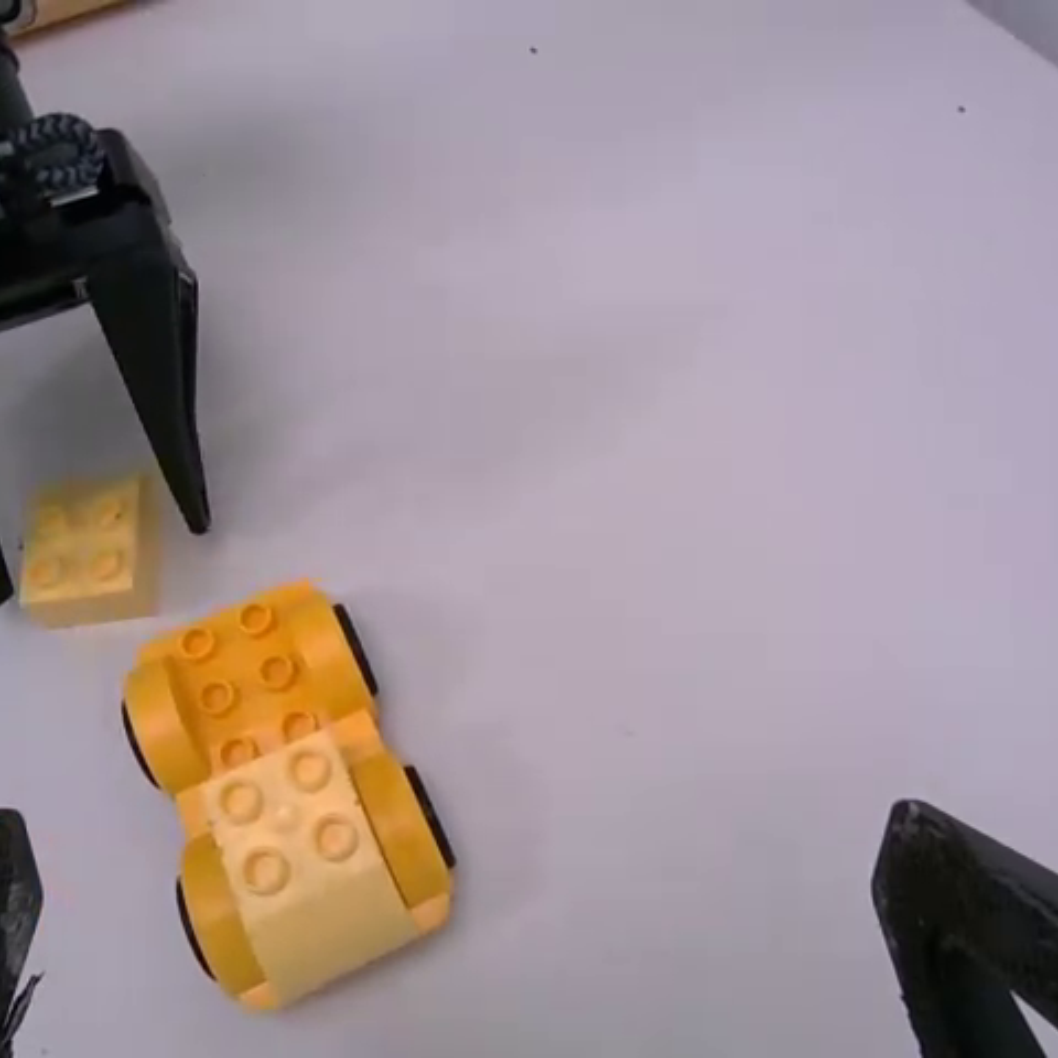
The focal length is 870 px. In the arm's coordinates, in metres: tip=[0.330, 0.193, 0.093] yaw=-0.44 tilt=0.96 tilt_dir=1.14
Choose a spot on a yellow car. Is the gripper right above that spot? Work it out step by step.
Yellow car: at (320, 860)
Spot straight below the gripper: (472, 945)
Error right in the picture ≈ -0.032 m
Error up in the picture ≈ 0.015 m
Picture right, in the arm's axes = (cos(yaw), sin(yaw)) = (cos(-0.44), sin(-0.44)) = (0.905, -0.426)
Picture up, in the arm's axes = (-sin(yaw), cos(yaw)) = (0.426, 0.905)
Move = error right × picture right + error up × picture up = -0.032 × (0.905, -0.426) + 0.015 × (0.426, 0.905) = (-0.023, 0.027) m
New position = tip + move = (0.330, 0.193) + (-0.023, 0.027) = (0.307, 0.220) m
Length of the move = √((-0.023)² + 0.027²) = 0.035 m
Lined up (within 0.02 m)? 0.035 ≥ 0.02, so no
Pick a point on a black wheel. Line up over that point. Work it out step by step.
Black wheel: at (413, 776)
Spot straight below the gripper: (472, 945)
Error right in the picture ≈ -0.013 m
Error up in the picture ≈ 0.036 m
Picture right, in the arm's axes = (cos(yaw), sin(yaw)) = (cos(-0.44), sin(-0.44)) = (0.905, -0.426)
Picture up, in the arm's axes = (-sin(yaw), cos(yaw)) = (0.426, 0.905)
Move = error right × picture right + error up × picture up = -0.013 × (0.905, -0.426) + 0.036 × (0.426, 0.905) = (0.004, 0.038) m
New position = tip + move = (0.330, 0.193) + (0.004, 0.038) = (0.334, 0.231) m
Length of the move = √(0.004² + 0.038²) = 0.038 m
Lined up before moving (within 0.02 m)? 0.038 ≥ 0.02, so no
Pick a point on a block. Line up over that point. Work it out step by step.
Block: at (93, 534)
Spot straight below the gripper: (472, 945)
Error right in the picture ≈ -0.106 m
Error up in the picture ≈ 0.105 m
Picture right, in the arm's axes = (cos(yaw), sin(yaw)) = (cos(-0.44), sin(-0.44)) = (0.905, -0.426)
Picture up, in the arm's axes = (-sin(yaw), cos(yaw)) = (0.426, 0.905)
Move = error right × picture right + error up × picture up = -0.106 × (0.905, -0.426) + 0.105 × (0.426, 0.905) = (-0.051, 0.140) m
New position = tip + move = (0.330, 0.193) + (-0.051, 0.140) = (0.279, 0.333) m
Length of the move = √((-0.051)² + 0.140²) = 0.149 m
Lined up before moving (within 0.02 m)? 0.149 ≥ 0.02, so no
